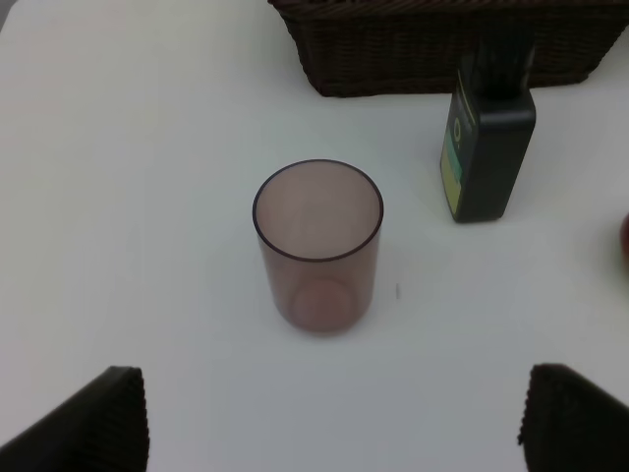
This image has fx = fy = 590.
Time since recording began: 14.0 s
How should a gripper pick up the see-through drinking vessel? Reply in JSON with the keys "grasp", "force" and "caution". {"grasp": "close the fingers on opposite sides of the outer wall", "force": "gentle", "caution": "keep it upright and avoid knocking it over"}
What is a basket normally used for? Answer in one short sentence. It is used for holding or carrying things.
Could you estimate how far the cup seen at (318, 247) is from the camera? 37.3 centimeters
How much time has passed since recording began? 14.0 s
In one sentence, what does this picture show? A translucent mauve cup stands on a white table near a dark green bottle and a dark woven basket, with two black gripper fingers at the bottom edge and part of a reddish object at the right.
